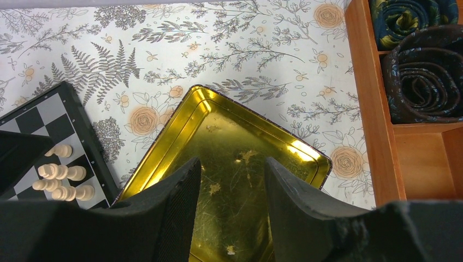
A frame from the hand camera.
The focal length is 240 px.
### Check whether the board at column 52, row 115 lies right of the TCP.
no

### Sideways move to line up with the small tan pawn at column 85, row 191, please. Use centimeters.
Estimate: 16.9 cm to the left.

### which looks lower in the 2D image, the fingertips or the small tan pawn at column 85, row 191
In the 2D image, the small tan pawn at column 85, row 191 appears lower than the fingertips.

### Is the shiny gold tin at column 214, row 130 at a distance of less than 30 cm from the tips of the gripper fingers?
yes

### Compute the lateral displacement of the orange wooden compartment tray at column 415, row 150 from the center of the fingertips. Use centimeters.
It comes to 21.6 cm to the right.

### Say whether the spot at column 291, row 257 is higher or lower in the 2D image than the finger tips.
In the 2D image, the spot at column 291, row 257 appears lower than the finger tips.

